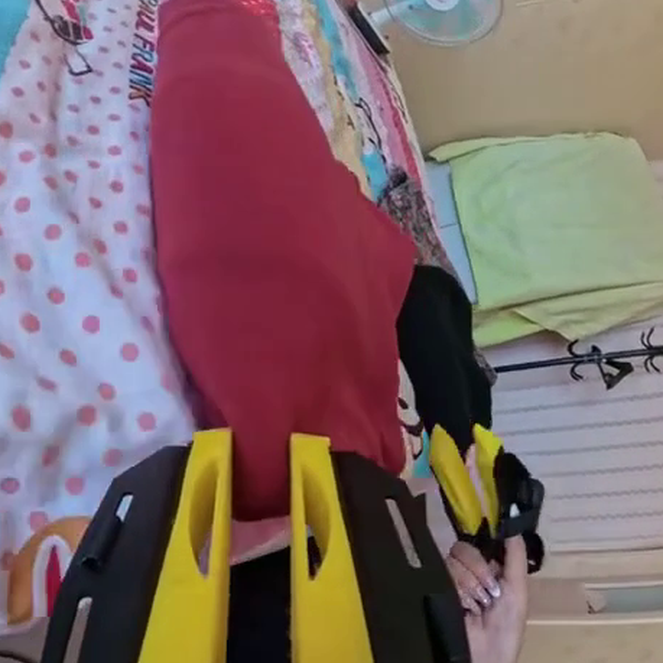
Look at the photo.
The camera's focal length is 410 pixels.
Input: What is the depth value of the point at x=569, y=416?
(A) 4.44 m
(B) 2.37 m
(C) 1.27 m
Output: B
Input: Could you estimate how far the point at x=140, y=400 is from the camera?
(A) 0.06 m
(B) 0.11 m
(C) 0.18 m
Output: C
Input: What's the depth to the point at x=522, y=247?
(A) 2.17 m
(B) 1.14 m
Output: A
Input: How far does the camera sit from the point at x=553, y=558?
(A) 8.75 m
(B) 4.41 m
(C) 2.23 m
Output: C
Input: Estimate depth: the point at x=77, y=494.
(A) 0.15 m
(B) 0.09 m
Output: A
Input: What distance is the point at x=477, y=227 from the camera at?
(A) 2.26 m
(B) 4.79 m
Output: A
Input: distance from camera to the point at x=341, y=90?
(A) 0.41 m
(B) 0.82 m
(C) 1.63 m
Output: B
